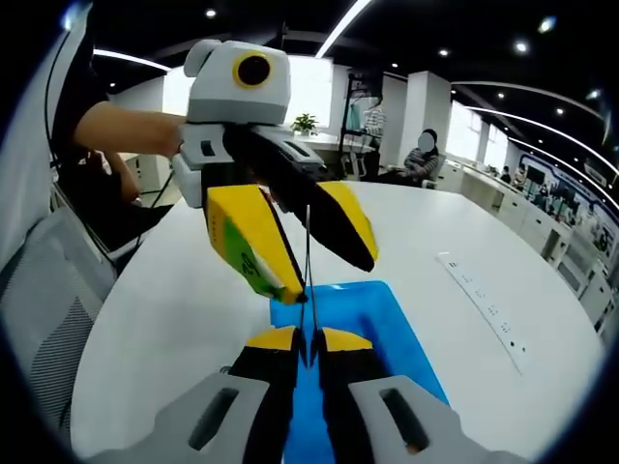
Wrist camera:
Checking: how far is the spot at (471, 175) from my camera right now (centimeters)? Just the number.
205.7

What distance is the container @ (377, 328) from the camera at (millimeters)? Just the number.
199

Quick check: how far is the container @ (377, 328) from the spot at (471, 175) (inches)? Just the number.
116.7

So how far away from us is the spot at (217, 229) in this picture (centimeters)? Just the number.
7.8

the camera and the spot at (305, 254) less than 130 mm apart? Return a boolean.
false

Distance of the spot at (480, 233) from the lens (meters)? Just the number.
0.459

